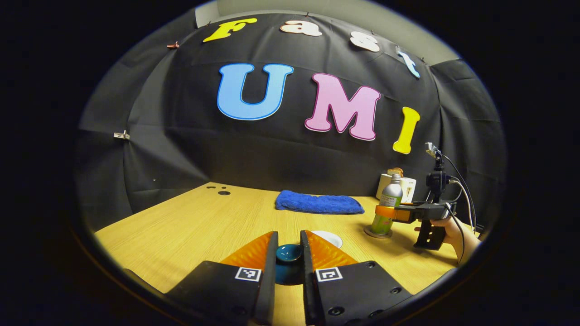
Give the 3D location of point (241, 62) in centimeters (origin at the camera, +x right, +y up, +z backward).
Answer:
(-24.2, 55.5, -49.0)

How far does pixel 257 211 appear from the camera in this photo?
1.521 ft

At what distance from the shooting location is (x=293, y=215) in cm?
46.6

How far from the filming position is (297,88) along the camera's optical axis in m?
0.580

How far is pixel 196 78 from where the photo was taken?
464 mm

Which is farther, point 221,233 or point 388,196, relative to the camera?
point 388,196

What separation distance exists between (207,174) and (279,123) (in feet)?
1.492

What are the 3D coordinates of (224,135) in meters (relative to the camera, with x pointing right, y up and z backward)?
(-0.314, 0.161, -0.602)

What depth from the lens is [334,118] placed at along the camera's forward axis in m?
0.639

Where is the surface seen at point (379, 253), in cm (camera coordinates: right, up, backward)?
(19.5, -22.4, -22.9)

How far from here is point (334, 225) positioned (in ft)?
1.337

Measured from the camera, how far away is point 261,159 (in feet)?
2.173

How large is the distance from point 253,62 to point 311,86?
316 mm

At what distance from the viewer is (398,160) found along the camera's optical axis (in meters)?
0.737

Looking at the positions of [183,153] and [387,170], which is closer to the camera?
[183,153]

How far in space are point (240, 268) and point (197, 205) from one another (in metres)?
0.446

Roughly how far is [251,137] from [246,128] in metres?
0.053

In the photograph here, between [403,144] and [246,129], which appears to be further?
[403,144]

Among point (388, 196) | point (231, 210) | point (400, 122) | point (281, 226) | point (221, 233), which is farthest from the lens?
point (400, 122)

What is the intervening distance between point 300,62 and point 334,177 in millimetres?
688

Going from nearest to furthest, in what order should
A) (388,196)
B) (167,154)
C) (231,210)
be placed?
(388,196) < (231,210) < (167,154)

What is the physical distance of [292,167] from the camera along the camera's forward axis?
68.8cm

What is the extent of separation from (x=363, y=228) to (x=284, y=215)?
10.25 inches
